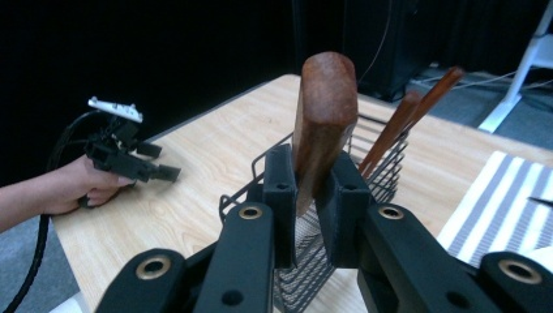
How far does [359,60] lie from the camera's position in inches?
66.91

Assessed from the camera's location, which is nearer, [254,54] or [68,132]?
[68,132]

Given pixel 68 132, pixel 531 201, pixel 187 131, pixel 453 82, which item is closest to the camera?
pixel 453 82

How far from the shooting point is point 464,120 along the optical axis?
1.582m

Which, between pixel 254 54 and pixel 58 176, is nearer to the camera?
pixel 58 176

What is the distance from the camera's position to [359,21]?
1.574m

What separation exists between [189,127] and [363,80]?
1.418 metres

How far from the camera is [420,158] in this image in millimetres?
457

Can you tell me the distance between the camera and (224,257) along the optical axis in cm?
5.7

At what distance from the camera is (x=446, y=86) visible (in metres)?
0.262

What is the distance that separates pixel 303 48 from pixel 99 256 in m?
1.474

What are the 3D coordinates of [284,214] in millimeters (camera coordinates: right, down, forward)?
(3, 16, 80)

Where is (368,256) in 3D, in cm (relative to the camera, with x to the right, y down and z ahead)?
(2.4, 2.6, 7.5)

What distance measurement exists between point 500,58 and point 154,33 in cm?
213.7

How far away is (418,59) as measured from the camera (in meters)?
1.882

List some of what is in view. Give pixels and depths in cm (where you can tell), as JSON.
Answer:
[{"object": "caddy", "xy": [381, 162]}, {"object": "handle", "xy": [324, 118], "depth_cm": 6.6}]

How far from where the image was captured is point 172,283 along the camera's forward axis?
0.173 ft

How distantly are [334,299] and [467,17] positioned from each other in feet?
7.452
